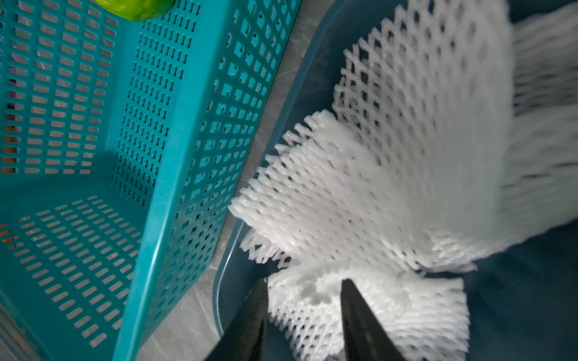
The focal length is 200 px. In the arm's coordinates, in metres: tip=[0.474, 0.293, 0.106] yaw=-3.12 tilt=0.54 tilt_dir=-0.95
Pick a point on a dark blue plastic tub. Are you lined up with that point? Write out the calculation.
Dark blue plastic tub: at (522, 285)
Where the gripper would land: (312, 268)
Offset right in the picture ~ 0.112 m
Offset up in the picture ~ -0.006 m
Picture right, in the arm's axes = (cos(yaw), sin(yaw)) = (cos(-3.12), sin(-3.12)) = (-1.000, -0.022)
Picture up, in the arm's axes = (-sin(yaw), cos(yaw)) = (0.022, -1.000)
Move = offset right * picture right + offset up * picture up = 0.112 * (-1.000, -0.022) + (-0.006) * (0.022, -1.000) = (-0.112, 0.004) m
Target = tip + move = (0.474, 0.293) + (-0.112, 0.004) = (0.362, 0.297) m
Distance to move = sqrt((-0.112)**2 + 0.004**2) = 0.112 m
Lined up (within 0.02 m)? 0.112 >= 0.02, so no
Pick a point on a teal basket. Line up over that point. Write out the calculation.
Teal basket: at (133, 106)
Where the gripper would land: (312, 268)
Offset right in the picture ~ -0.242 m
Offset up in the picture ~ 0.124 m
Picture right, in the arm's axes = (cos(yaw), sin(yaw)) = (cos(-3.12), sin(-3.12)) = (-1.000, -0.022)
Picture up, in the arm's axes = (-sin(yaw), cos(yaw)) = (0.022, -1.000)
Move = offset right * picture right + offset up * picture up = -0.242 * (-1.000, -0.022) + 0.124 * (0.022, -1.000) = (0.245, -0.119) m
Target = tip + move = (0.474, 0.293) + (0.245, -0.119) = (0.719, 0.174) m
Distance to move = sqrt(0.245**2 + (-0.119)**2) = 0.272 m
Lined up before the move (within 0.02 m)? 0.272 >= 0.02, so no
